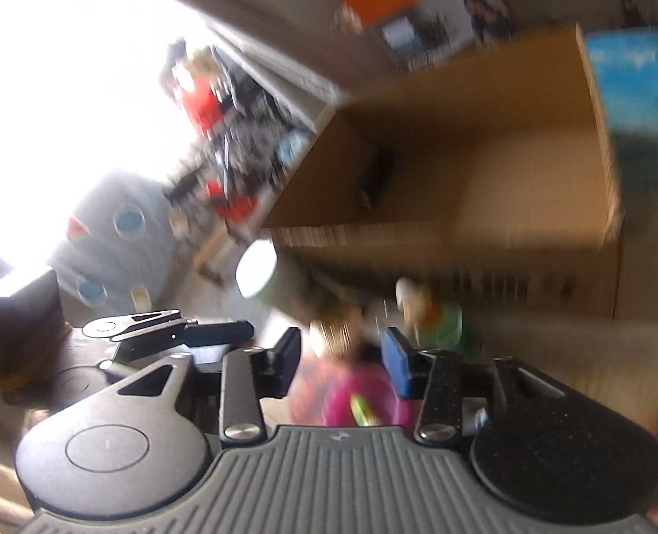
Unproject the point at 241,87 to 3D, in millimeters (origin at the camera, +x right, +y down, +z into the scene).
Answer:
(-506, -1010, 1636)

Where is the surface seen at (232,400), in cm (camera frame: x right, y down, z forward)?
(-2.2, 3.0, 6.9)

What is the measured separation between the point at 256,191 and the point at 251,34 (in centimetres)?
117.8

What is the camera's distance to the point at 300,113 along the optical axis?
1.47 m

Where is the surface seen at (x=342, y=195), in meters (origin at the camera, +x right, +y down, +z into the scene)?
(0.018, -0.096, 0.438)

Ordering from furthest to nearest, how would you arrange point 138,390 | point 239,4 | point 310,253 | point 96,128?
point 96,128
point 239,4
point 310,253
point 138,390

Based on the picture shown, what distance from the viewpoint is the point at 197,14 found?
3.191 feet

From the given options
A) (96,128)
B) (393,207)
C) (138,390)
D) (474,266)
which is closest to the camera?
(138,390)

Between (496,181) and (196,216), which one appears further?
(196,216)

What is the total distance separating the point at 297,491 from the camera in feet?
0.14

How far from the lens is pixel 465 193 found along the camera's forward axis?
34.6 cm

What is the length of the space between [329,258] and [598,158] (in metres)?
0.29

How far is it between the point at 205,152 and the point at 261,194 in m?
0.50

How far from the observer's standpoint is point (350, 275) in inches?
12.61

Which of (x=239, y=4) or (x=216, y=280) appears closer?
(x=239, y=4)

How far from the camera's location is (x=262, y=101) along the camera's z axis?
171.5cm

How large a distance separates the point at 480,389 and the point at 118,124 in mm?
2595

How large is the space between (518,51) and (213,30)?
135.9cm

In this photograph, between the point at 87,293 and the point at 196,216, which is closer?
the point at 87,293

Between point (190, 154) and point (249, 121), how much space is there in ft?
2.63

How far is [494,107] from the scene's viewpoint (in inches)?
12.10

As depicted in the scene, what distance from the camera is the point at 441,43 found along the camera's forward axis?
0.86 meters

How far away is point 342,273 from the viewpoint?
325 millimetres
